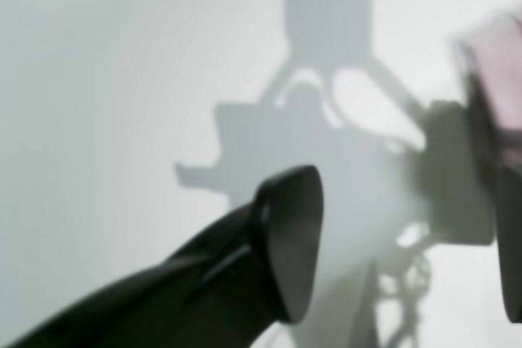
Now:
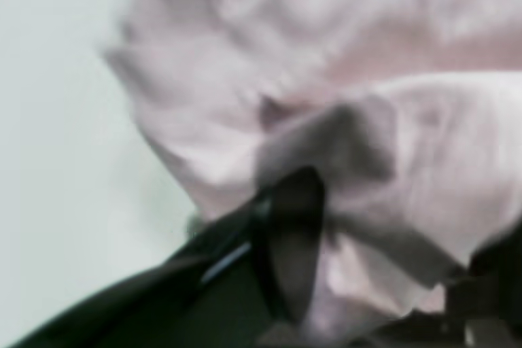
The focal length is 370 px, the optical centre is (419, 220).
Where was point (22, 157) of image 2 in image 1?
[308, 64]
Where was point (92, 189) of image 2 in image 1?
[365, 105]
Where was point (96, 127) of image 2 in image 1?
[379, 53]
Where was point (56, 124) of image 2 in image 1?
[343, 42]
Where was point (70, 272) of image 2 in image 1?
[332, 168]
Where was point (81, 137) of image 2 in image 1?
[363, 59]
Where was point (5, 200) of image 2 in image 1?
[286, 97]
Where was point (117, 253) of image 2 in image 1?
[375, 162]
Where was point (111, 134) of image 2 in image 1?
[391, 62]
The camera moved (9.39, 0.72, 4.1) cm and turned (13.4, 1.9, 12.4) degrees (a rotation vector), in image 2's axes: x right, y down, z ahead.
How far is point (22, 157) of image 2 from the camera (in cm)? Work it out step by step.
Match in image 1: (308, 64)
Lens distortion: too large to triangulate
Estimated depth ≈ 15.1 cm
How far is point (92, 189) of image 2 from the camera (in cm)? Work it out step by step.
Match in image 1: (365, 105)
Lens distortion: small
Without the rotation = (365, 105) rotated by (-13.4, -1.9, -12.4) degrees = (341, 209)
Disparity in x = 341 - 92 = 249 px
Pixels from centre = 341 - 419 = -78 px
Depth = (focal length · move right - pixels from centre · move ahead) / disparity = (370 · 9.39 - (-78) · 4.1) / 249 = (3474.3 - (-319.8)) / 249 = 3794.1 / 249 = 15.2 cm
